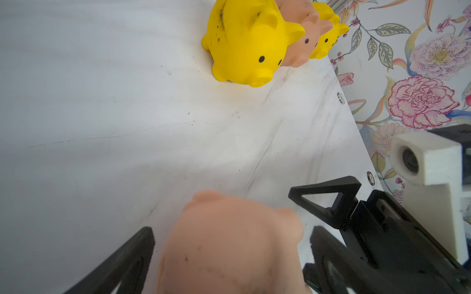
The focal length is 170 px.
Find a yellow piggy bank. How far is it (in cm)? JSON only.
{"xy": [247, 39], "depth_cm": 18.0}
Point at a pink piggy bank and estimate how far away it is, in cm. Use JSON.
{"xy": [298, 11], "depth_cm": 25.3}
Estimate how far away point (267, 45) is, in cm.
18.6
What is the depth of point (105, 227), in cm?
12.9
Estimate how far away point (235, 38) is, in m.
0.185
